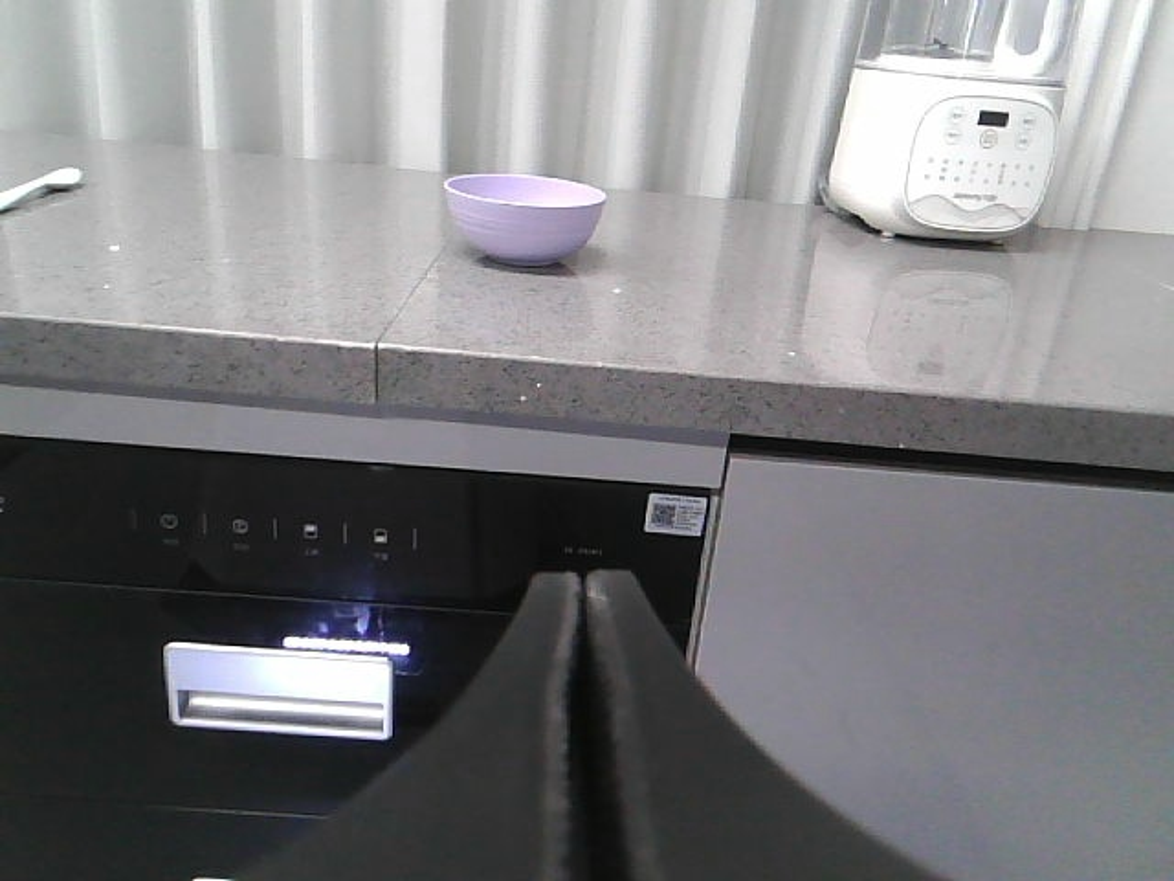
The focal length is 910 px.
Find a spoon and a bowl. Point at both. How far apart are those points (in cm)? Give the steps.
Spoon: pixel (37, 184), depth ≈ 82.7 cm
Bowl: pixel (523, 215), depth ≈ 70.4 cm
Offset across the image ≈ 44.7 cm
Depth offset = 82.7 - 70.4 = 12.3 cm
Straight-line distance = sqrt(offset across the image^2 + depth offset^2) = sqrt(44.7^2 + 12.3^2) = 46.4 cm
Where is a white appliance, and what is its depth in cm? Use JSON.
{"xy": [952, 131], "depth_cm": 91.1}
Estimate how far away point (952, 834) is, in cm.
72.3
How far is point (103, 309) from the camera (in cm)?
57.6
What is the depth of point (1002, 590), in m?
0.629
